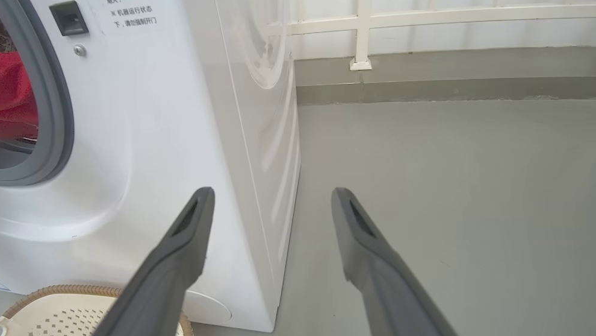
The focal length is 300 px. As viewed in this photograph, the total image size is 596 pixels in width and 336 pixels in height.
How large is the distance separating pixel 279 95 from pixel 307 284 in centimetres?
32.9

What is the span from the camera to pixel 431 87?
0.99 meters

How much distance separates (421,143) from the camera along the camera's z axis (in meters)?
0.83

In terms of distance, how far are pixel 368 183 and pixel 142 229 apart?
537mm

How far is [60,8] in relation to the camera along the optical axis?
18.3cm

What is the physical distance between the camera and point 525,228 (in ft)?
1.93

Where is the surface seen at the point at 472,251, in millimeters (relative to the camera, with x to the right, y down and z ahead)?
(311, 150, 556)

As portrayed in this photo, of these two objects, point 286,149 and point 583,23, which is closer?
point 286,149

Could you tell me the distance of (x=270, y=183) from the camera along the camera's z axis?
0.40 metres

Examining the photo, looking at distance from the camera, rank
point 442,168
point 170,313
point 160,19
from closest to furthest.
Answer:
point 170,313 → point 160,19 → point 442,168

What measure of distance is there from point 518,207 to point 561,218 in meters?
0.07

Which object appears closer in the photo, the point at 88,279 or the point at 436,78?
the point at 88,279

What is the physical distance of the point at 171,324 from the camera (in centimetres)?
6.5

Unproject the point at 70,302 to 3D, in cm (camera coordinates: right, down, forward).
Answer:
(-33.1, 19.7, 38.4)

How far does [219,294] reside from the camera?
14.61 inches

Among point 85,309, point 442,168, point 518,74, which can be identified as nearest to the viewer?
point 85,309

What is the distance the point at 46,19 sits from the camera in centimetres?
18.9

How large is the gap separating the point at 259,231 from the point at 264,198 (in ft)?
0.14

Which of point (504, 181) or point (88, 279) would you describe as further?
point (504, 181)

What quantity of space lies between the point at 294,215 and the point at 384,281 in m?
0.58

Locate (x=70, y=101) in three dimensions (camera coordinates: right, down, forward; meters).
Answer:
(-0.196, -0.058, 0.232)

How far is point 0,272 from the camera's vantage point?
43.5cm

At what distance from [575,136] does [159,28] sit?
101.2cm
